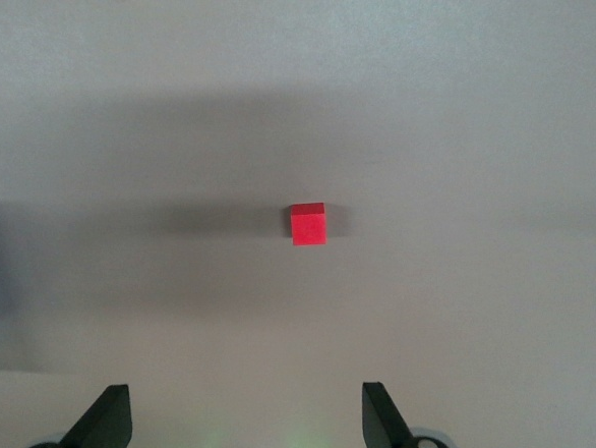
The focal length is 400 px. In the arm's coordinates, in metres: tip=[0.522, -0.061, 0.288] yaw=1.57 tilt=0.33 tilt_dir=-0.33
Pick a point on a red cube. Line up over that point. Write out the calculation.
Red cube: at (307, 216)
Where the gripper would land: (289, 188)
Gap right in the picture ≈ 0.022 m
Gap up in the picture ≈ -0.019 m
Picture right, in the arm's axes = (cos(yaw), sin(yaw)) = (cos(1.57), sin(1.57)) = (0.001, 1.000)
Picture up, in the arm's axes = (-sin(yaw), cos(yaw)) = (-1.000, 0.001)
Move = gap right × picture right + gap up × picture up = 0.022 × (0.001, 1.000) + (-0.019) × (-1.000, 0.001) = (0.019, 0.022) m
Goal = tip + move = (0.522, -0.061) + (0.019, 0.022) = (0.541, -0.039) m
Length of the move = √(0.019² + 0.022²) = 0.029 m
Already lined up (within 0.02 m)? 0.029 ≥ 0.02, so no
